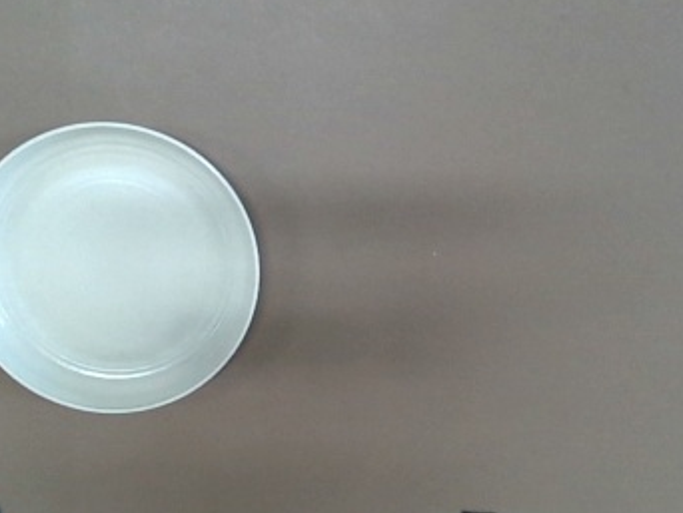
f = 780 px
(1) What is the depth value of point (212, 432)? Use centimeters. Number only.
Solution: 55.9
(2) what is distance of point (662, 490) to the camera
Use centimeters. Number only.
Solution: 60.2
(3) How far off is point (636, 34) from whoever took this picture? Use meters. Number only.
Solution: 0.524
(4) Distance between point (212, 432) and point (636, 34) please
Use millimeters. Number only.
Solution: 401
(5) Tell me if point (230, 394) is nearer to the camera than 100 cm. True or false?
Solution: true
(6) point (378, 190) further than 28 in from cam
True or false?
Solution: false
